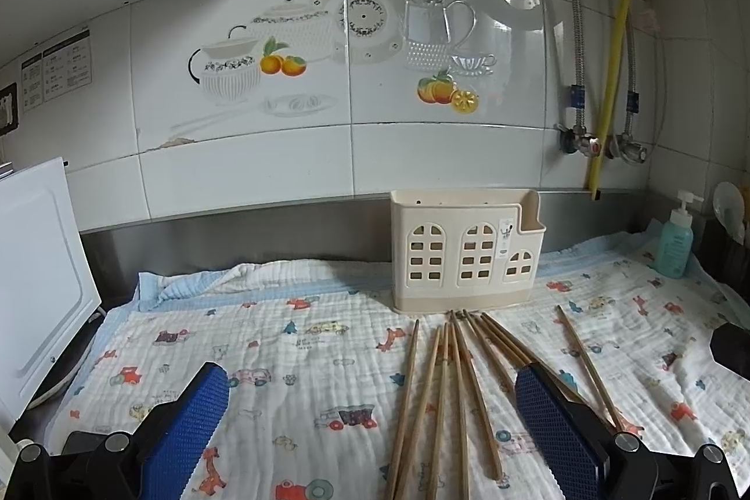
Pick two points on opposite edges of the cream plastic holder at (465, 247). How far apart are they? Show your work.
Actual span ≈ 15.4 cm
Opposite edges: (467, 189), (471, 309)
Span in the image = √((471 − 467)² + (309 − 189)²) = 120 px
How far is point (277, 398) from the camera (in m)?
0.318
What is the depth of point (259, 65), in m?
0.428
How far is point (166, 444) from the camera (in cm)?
6.9
